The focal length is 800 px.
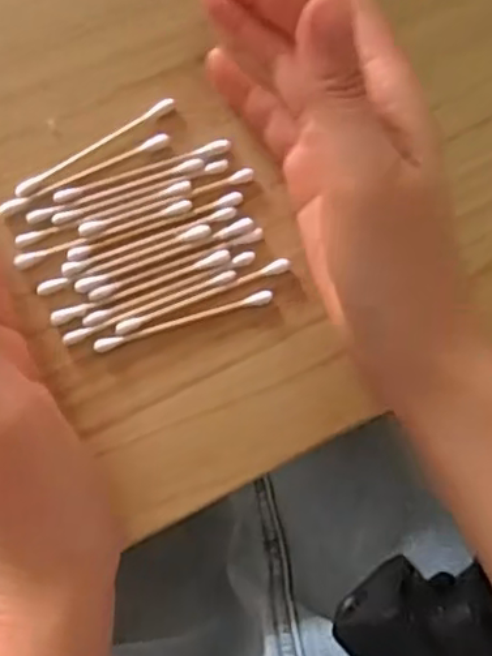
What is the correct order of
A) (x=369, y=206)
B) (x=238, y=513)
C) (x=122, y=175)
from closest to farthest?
(x=369, y=206), (x=122, y=175), (x=238, y=513)

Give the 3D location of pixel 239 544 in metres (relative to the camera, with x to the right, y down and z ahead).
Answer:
(-0.004, 0.106, 0.415)

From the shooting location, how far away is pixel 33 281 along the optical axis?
1.004 feet

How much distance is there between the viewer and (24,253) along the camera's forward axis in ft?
1.000

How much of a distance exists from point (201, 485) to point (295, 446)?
4.0cm

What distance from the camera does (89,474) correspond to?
234mm

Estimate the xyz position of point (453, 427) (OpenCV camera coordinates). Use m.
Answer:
(0.064, 0.030, 0.263)

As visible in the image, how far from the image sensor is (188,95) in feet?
1.023

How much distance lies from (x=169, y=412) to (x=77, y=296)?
57mm

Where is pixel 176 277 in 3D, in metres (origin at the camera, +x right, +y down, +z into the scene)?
(-0.027, -0.020, 0.313)

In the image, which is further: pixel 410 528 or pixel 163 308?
pixel 410 528

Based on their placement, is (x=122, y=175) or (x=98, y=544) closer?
(x=98, y=544)

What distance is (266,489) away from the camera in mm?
419

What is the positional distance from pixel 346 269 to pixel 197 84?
0.368 ft

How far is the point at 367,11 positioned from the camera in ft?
0.833

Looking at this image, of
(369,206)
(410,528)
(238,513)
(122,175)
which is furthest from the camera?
(238,513)

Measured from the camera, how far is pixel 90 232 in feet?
1.008

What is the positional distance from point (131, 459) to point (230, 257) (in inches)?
3.39

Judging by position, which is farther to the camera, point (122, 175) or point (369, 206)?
point (122, 175)

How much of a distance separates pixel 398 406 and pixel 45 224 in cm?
14.6

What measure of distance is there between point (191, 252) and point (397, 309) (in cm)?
9.4

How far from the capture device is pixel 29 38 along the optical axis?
0.996ft

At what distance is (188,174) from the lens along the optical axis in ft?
1.024
